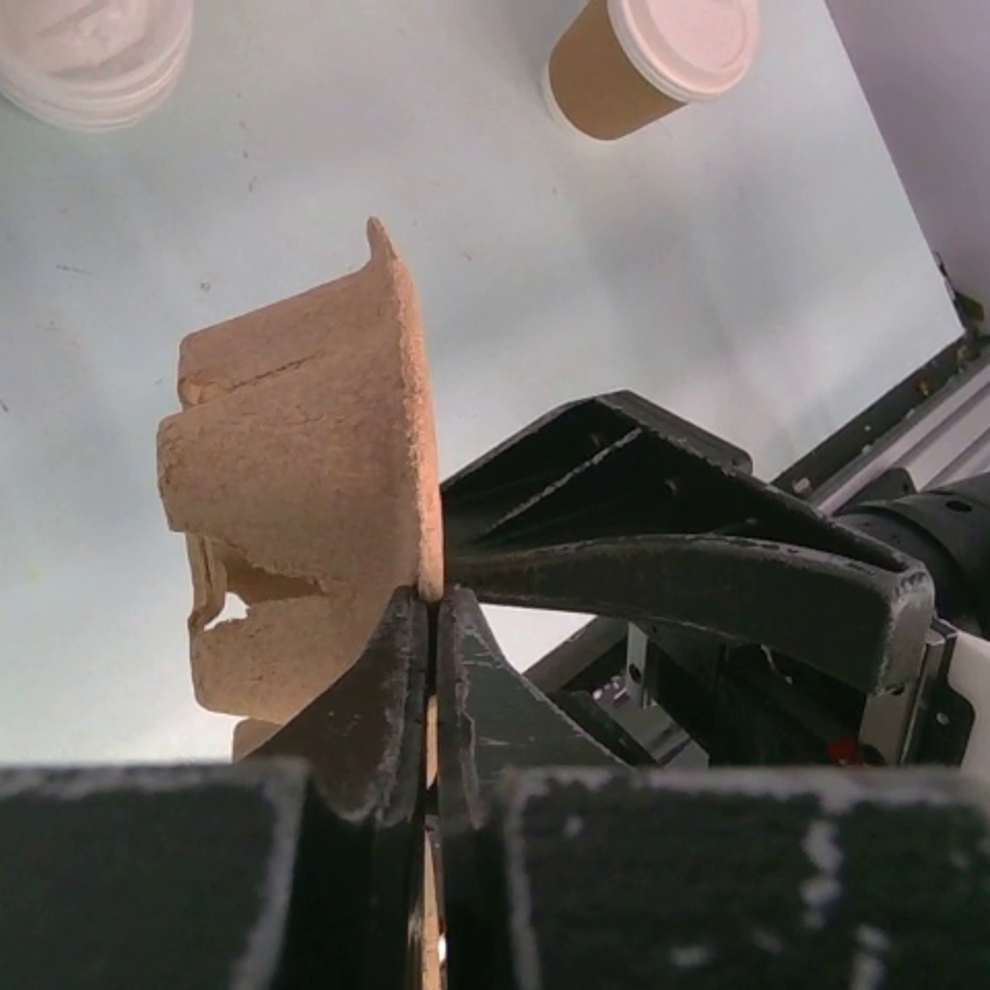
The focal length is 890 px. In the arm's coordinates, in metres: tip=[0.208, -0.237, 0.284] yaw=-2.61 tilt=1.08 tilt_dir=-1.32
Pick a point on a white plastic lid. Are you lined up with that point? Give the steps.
White plastic lid: at (685, 40)
Going straight down, the gripper lands at: (158, 613)
Gap right in the picture: about 0.225 m
Gap up in the picture: about 0.281 m
Picture right, in the arm's axes = (cos(yaw), sin(yaw)) = (cos(-2.61), sin(-2.61)) = (-0.862, -0.507)
Picture up, in the arm's axes = (-sin(yaw), cos(yaw)) = (0.507, -0.862)
Move = gap right * picture right + gap up * picture up = 0.225 * (-0.862, -0.507) + 0.281 * (0.507, -0.862) = (-0.051, -0.356) m
Target = tip + move = (0.208, -0.237) + (-0.051, -0.356) = (0.157, -0.593) m
Distance to move = sqrt((-0.051)^2 + (-0.356)^2) = 0.360 m
Lined up (within 0.02 m)? 0.360 >= 0.02, so no
